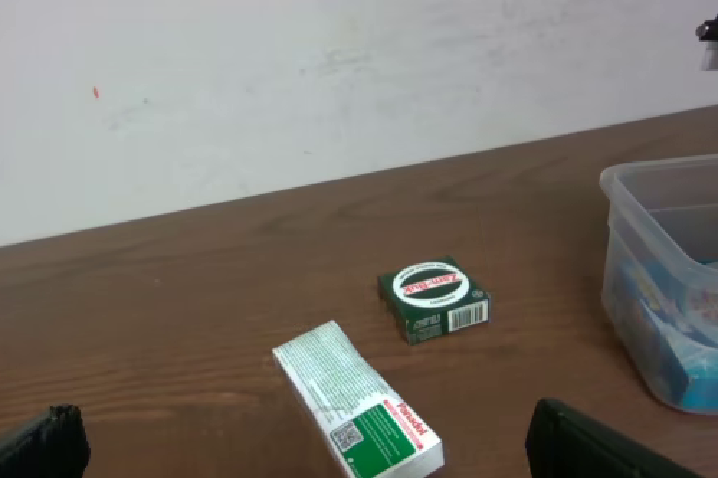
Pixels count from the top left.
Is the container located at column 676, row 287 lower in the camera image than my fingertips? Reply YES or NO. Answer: NO.
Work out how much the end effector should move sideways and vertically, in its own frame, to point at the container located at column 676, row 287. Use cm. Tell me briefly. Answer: You'd move 19.6 cm right and 4.4 cm down.
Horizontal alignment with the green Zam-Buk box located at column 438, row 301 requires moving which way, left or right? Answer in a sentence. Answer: With the gripper as reference, the green Zam-Buk box located at column 438, row 301 sits to the right.
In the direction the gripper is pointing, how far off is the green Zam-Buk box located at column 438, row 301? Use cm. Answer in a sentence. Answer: Only counting the approach direction, the green Zam-Buk box located at column 438, row 301 is forward of the fingertip plane by 21.7 cm.
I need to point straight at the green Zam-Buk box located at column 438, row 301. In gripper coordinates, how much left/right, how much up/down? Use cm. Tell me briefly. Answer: It's 10.3 cm right and 10.2 cm down.
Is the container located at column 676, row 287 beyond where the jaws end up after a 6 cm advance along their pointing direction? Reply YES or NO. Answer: YES.
